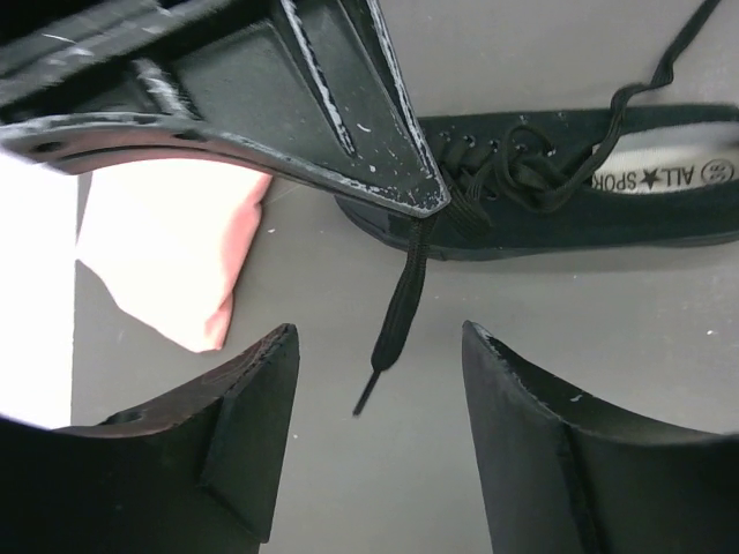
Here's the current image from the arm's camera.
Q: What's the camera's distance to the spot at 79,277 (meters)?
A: 0.519
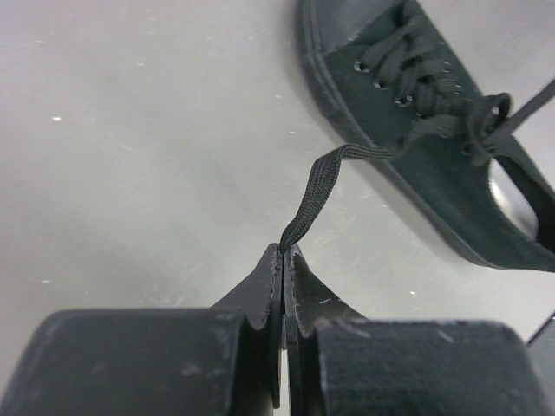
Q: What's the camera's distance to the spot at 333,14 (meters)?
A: 0.207
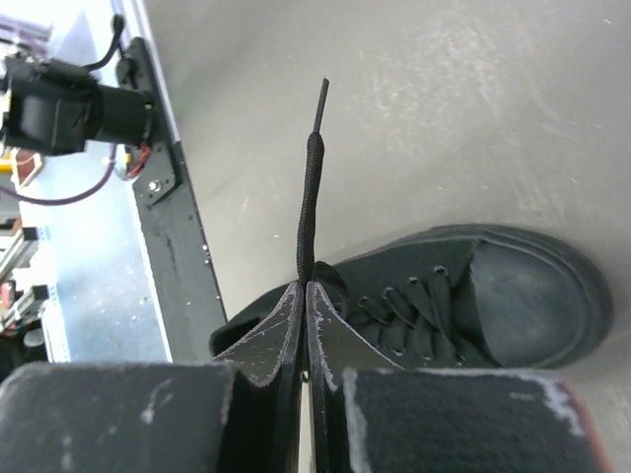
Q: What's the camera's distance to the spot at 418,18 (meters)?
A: 0.251
